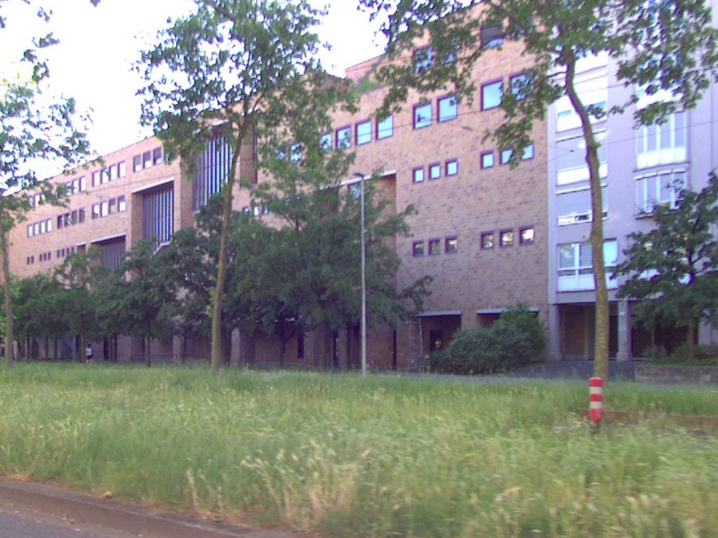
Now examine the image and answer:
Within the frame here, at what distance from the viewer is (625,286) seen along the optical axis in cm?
4022

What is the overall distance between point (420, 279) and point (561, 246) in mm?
9006

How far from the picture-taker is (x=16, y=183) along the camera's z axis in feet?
101

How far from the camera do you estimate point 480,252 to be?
4576 centimetres

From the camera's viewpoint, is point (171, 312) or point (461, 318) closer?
point (171, 312)

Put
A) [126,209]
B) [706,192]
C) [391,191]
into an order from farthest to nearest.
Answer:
[126,209], [391,191], [706,192]

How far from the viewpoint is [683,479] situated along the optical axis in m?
5.76

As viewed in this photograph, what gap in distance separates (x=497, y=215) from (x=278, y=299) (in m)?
14.7

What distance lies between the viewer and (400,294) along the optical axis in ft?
162

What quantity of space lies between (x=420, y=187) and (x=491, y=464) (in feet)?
145

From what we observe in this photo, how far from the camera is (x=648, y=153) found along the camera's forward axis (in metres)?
39.7

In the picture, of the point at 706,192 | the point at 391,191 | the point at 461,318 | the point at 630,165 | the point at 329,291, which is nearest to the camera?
the point at 329,291

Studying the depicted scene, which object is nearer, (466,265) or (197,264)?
(197,264)

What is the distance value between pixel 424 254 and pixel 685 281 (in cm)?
1682

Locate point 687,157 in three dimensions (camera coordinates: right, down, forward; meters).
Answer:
(14.44, -4.74, 38.71)

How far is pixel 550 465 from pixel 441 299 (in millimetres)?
40525

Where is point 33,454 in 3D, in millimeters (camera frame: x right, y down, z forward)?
(-3423, 1900, 7708)

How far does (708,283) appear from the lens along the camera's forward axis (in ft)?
102

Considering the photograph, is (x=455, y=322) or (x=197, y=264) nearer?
(x=197, y=264)

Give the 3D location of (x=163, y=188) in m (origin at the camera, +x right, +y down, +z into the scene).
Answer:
(-17.59, -7.14, 69.00)

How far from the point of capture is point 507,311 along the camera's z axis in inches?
1745

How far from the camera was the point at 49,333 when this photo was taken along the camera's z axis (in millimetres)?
48315

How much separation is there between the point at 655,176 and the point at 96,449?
36.1 meters
